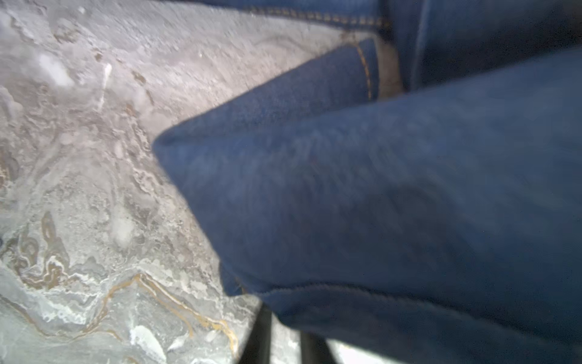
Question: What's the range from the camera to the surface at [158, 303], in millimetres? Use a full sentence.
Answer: The distance between the lens and the surface at [158, 303] is 125 mm.

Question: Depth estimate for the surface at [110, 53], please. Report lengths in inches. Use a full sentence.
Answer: The distance from the camera to the surface at [110, 53] is 5.0 in.

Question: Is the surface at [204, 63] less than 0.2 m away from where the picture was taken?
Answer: Yes.

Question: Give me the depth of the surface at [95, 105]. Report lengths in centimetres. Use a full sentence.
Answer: From the viewpoint of this photo, the surface at [95, 105] is 12.9 cm away.

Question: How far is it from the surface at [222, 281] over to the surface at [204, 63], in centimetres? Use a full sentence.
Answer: Measured point to point, the surface at [222, 281] and the surface at [204, 63] are 12.0 cm apart.

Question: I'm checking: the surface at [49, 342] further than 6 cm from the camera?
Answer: Yes.

